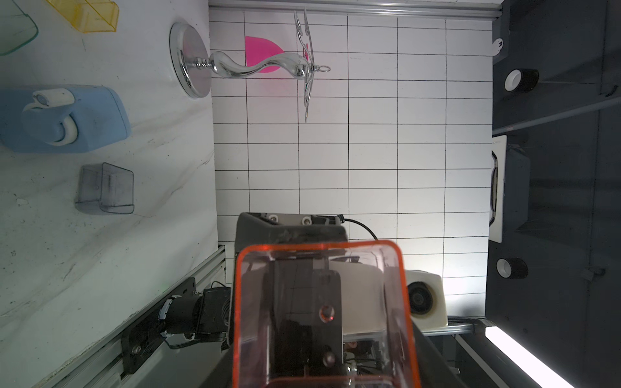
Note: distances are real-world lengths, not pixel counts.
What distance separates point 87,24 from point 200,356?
41.2 cm

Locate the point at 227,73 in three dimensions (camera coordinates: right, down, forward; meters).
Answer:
(-0.237, -0.288, 0.551)

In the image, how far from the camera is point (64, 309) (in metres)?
0.26

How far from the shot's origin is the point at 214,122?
27.99 inches

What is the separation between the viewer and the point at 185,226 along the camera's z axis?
522 millimetres

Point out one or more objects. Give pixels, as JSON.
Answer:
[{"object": "clear pink plastic tray", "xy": [376, 302]}]

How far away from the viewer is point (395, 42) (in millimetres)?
715

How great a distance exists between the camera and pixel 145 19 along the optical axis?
39.9 cm

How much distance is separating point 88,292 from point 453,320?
0.91 meters

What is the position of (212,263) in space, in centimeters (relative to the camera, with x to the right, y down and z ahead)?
(-32.6, 19.1, 65.1)

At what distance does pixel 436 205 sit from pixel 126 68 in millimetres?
835

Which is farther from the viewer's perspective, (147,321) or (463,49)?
(463,49)

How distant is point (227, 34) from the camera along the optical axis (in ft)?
2.26

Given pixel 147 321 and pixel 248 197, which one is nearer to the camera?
pixel 147 321

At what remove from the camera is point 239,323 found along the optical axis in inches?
2.82

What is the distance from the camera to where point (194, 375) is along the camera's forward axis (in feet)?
0.21

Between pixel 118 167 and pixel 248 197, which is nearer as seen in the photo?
pixel 118 167

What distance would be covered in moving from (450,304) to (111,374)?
2.831 feet
